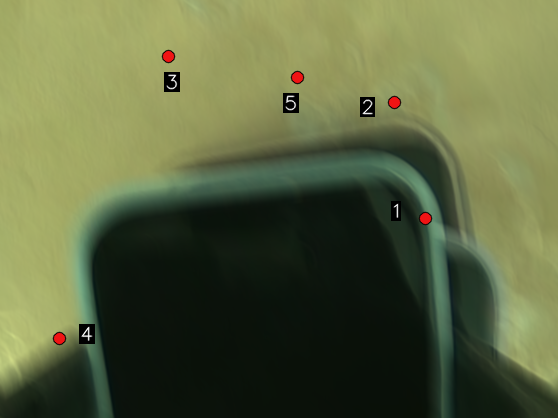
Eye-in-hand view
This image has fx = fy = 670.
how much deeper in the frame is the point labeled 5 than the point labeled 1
42 mm

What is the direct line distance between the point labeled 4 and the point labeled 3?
77 mm

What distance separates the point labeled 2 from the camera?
178 mm

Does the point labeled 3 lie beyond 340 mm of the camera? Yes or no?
no

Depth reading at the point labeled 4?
171 mm

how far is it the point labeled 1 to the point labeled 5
60 mm

